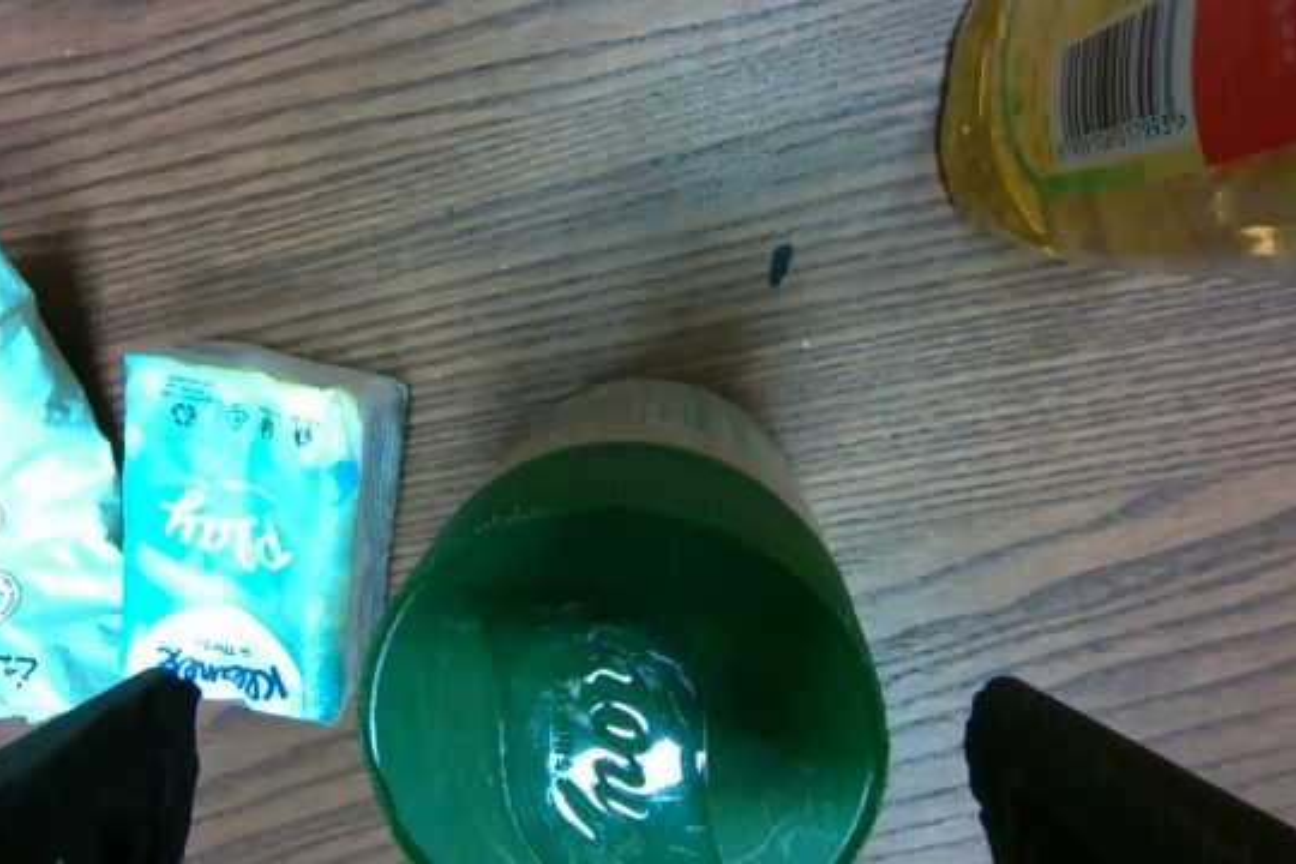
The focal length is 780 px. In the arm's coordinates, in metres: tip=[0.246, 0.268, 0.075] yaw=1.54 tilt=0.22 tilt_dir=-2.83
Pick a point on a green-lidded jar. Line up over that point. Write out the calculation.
Green-lidded jar: pixel (625, 706)
Where the gripper would land: (598, 714)
Offset right in the image ~ 0.004 m
Offset up in the image ~ 0.002 m
Image right, in the arm's axes = (cos(yaw), sin(yaw)) = (cos(1.54), sin(1.54)) = (0.031, 1.000)
Image up, in the arm's axes = (-sin(yaw), cos(yaw)) = (-1.000, 0.031)
Move = offset right * image right + offset up * image up = 0.004 * (0.031, 1.000) + 0.002 * (-1.000, 0.031) = (-0.002, 0.004) m
Goal = tip + move = (0.246, 0.268) + (-0.002, 0.004) = (0.244, 0.272) m
Length of the move = sqrt((-0.002)**2 + 0.004**2) = 0.004 m
Lined up before moving (within 0.02 m)? 0.004 < 0.02, so yes
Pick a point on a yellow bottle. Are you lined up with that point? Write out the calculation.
Yellow bottle: pixel (1160, 121)
Where the gripper would land: (598, 714)
Offset right in the image ~ 0.063 m
Offset up in the image ~ 0.070 m
Image right, in the arm's axes = (cos(yaw), sin(yaw)) = (cos(1.54), sin(1.54)) = (0.031, 1.000)
Image up, in the arm's axes = (-sin(yaw), cos(yaw)) = (-1.000, 0.031)
Move = offset right * image right + offset up * image up = 0.063 * (0.031, 1.000) + 0.070 * (-1.000, 0.031) = (-0.068, 0.065) m
Goal = tip + move = (0.246, 0.268) + (-0.068, 0.065) = (0.178, 0.333) m
Length of the move = sqrt((-0.068)**2 + 0.065**2) = 0.094 m
Lined up (within 0.02 m)? 0.094 >= 0.02, so no
